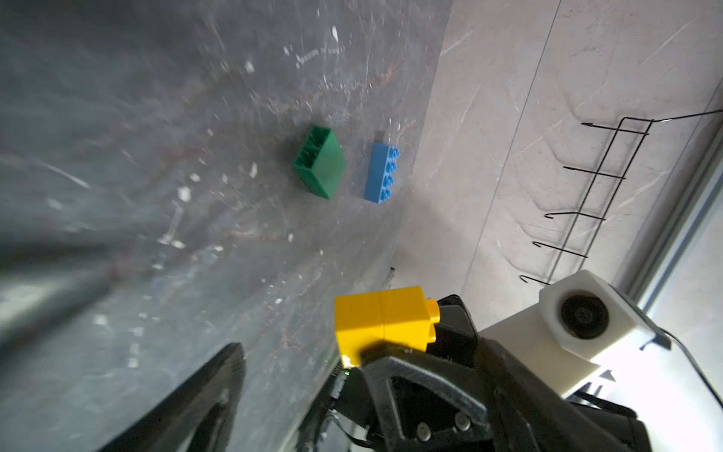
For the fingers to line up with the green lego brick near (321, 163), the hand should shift 0.026 m to the left.
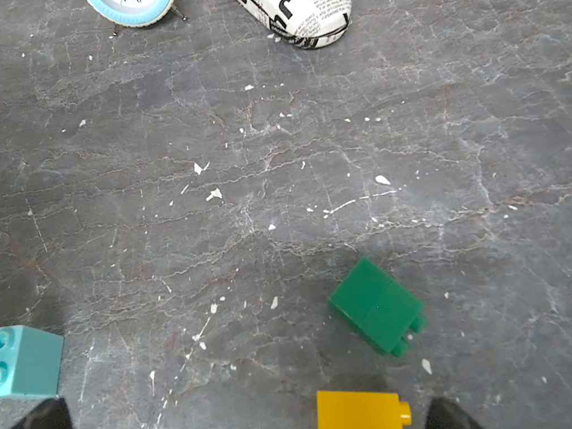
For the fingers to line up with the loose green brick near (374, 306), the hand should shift 0.063 m to the right.
